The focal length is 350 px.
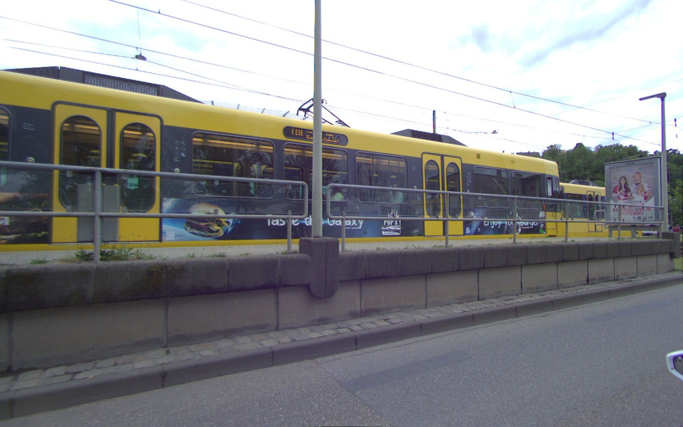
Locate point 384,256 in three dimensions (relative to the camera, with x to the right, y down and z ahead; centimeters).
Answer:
(56, 54, 487)

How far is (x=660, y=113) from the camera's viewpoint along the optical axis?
34.0 ft

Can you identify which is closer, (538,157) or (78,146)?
(78,146)

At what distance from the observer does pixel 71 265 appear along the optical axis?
125 inches

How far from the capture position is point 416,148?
8.73 m

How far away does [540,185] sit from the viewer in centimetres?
1135

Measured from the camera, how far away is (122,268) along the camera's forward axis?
3.30 m

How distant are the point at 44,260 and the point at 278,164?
3.93 m

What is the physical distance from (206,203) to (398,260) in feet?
11.5

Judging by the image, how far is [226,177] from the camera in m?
4.07

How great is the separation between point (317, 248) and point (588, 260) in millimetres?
6836

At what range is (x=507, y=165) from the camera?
10.6m

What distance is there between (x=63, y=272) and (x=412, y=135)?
26.1 ft

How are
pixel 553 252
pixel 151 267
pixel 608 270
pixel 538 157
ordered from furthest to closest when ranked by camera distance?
pixel 538 157 → pixel 608 270 → pixel 553 252 → pixel 151 267

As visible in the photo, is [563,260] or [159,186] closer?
[159,186]

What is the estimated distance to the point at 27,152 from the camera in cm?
500

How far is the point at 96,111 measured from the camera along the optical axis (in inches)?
214

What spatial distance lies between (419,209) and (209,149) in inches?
208

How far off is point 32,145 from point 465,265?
6.70 meters

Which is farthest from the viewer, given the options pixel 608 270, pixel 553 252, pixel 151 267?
pixel 608 270

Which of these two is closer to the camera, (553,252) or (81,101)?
(81,101)

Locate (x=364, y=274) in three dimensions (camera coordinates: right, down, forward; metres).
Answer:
(0.28, 0.76, 4.75)

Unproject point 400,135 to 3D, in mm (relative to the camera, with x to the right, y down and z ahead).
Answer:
(1363, -1873, 8508)
